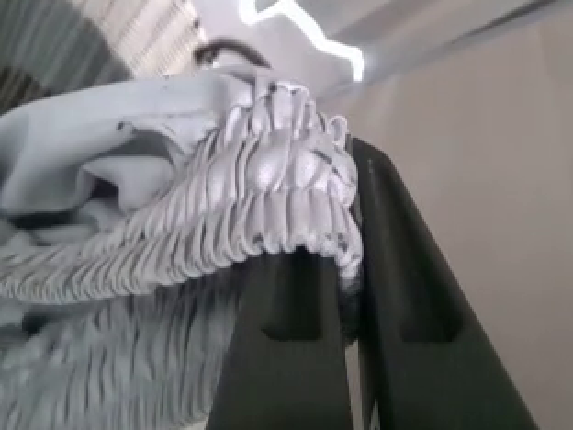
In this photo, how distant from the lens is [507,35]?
1.166 m

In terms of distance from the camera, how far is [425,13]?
139.7 centimetres

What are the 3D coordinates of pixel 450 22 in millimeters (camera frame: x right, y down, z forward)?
(403, -468, 1412)

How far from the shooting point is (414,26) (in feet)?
4.712

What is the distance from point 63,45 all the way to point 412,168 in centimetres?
72.7

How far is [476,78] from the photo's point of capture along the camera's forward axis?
1.182m

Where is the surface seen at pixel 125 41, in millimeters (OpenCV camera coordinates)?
(-190, -206, 689)

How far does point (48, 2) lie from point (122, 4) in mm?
103

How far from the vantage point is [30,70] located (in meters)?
0.784

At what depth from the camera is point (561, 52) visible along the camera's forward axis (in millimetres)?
1072

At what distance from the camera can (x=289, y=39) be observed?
1471 mm

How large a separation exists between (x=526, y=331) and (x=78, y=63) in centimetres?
78.5

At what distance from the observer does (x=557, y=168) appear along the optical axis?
1010 mm

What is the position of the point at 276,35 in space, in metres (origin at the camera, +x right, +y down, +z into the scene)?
(-0.023, -0.445, 1.445)

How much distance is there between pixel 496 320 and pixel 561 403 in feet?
0.525

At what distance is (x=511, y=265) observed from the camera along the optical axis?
1.011 metres
